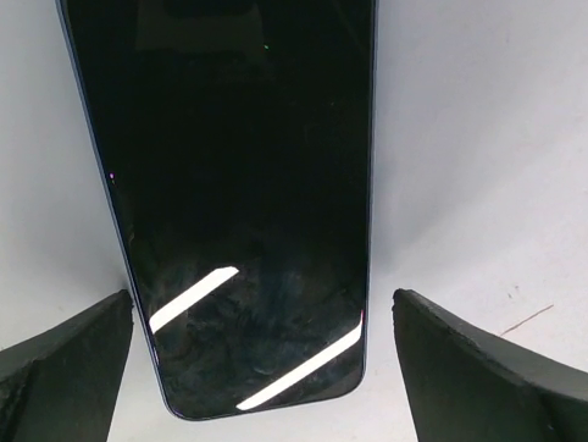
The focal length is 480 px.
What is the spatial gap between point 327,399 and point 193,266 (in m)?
0.07

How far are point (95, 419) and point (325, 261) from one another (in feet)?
0.25

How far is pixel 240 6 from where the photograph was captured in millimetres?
106

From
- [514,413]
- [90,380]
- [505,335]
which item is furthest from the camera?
[505,335]

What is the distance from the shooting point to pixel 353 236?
13.9 cm

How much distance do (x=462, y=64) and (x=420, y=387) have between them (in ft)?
0.28

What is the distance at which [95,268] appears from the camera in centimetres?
13.7

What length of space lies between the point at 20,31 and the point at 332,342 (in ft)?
0.40

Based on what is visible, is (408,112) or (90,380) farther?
(408,112)

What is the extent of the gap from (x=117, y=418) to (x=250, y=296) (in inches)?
3.05

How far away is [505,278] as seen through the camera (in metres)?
0.17

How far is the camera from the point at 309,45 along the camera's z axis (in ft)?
0.37

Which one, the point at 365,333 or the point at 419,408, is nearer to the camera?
the point at 419,408

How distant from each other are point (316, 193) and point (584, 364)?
149 mm

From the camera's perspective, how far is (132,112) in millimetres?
112

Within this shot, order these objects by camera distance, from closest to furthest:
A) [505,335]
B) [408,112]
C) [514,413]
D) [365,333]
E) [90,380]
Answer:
1. [514,413]
2. [90,380]
3. [408,112]
4. [365,333]
5. [505,335]

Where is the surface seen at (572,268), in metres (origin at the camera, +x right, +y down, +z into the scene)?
(0.097, 0.017, 0.171)

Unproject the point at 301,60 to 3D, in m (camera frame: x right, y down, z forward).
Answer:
(0.002, -0.038, 0.114)

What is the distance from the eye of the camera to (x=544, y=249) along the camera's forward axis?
0.17 metres

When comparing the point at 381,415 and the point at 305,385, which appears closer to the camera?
the point at 305,385

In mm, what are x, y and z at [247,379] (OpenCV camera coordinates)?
(-16, 53, 157)

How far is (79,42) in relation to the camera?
10.3 cm

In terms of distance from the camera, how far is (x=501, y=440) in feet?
0.27
